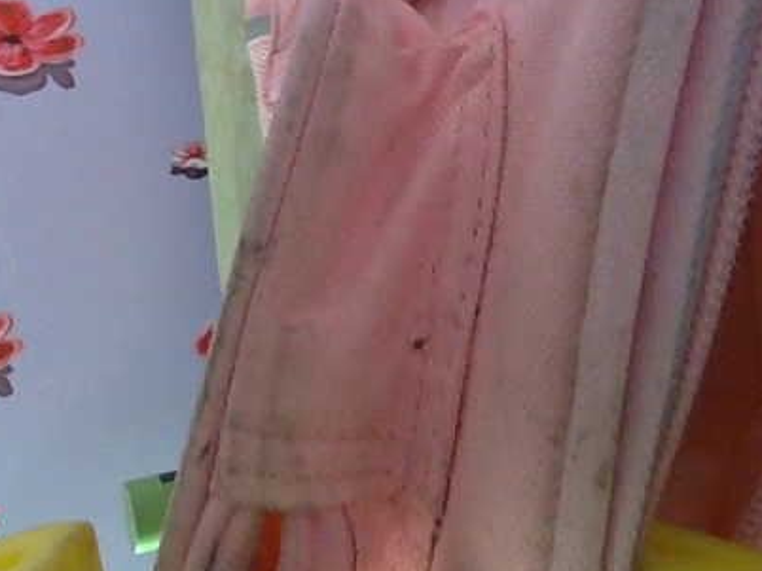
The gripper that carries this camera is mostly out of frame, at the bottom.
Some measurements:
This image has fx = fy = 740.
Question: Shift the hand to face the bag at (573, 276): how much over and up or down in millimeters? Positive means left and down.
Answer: -26, -37

